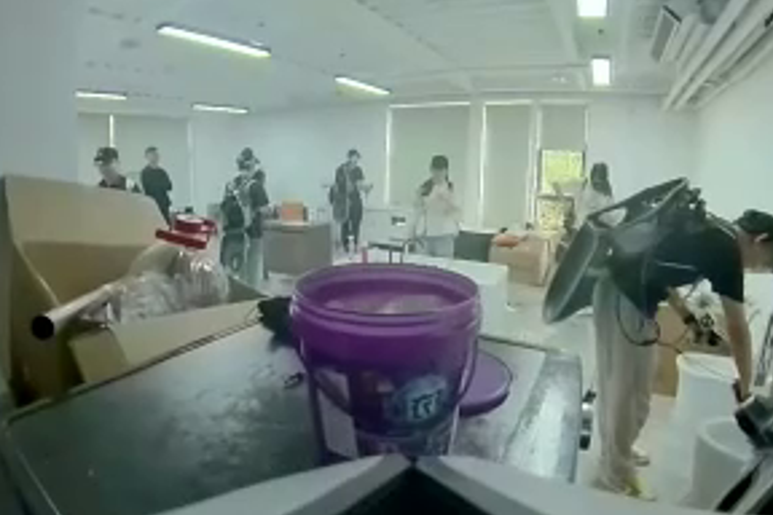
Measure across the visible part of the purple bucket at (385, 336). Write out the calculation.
True size ≈ 13.5 cm
Edges: (304, 362), (473, 362)
Size in pixels = 473 - 304 = 169 px
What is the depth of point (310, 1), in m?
2.972
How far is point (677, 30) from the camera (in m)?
2.469
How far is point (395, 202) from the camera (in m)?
4.348
